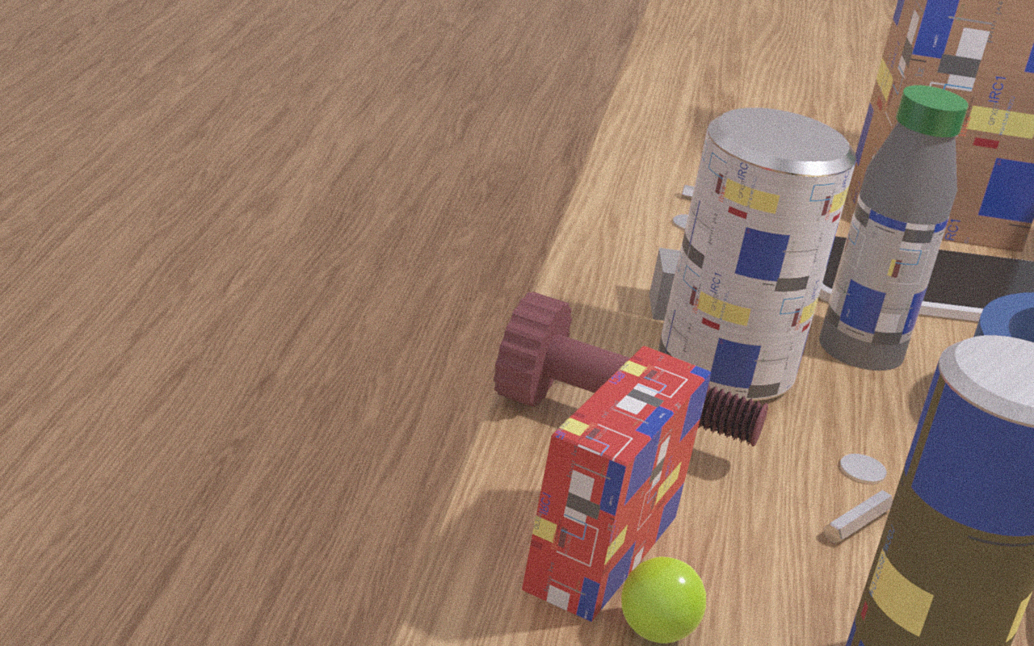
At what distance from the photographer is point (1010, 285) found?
868mm

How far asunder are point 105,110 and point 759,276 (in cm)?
194.7

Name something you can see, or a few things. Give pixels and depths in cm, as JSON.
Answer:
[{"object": "box", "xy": [614, 481], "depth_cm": 55.2}, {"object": "can", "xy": [756, 248], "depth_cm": 68.9}]

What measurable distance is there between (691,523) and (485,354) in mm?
1357

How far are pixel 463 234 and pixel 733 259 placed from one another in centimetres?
159.7

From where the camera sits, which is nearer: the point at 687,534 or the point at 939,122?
the point at 687,534

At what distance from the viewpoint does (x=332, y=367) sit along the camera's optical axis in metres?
1.916

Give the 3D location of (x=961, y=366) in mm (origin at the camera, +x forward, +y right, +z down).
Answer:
(510, 142, 14)

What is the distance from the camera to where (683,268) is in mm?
721

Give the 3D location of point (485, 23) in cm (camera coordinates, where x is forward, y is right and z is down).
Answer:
(308.6, -6.2, -58.0)

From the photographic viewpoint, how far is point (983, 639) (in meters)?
0.535

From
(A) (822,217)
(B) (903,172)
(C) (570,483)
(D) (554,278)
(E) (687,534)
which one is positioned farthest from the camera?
(D) (554,278)

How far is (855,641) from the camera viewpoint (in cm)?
56.6

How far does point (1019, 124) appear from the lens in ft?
2.920

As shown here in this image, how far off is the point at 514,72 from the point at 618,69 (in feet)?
0.711

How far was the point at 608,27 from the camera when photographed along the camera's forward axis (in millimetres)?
3180

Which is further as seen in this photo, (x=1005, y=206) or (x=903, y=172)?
(x=1005, y=206)

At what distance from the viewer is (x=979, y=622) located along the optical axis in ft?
1.742
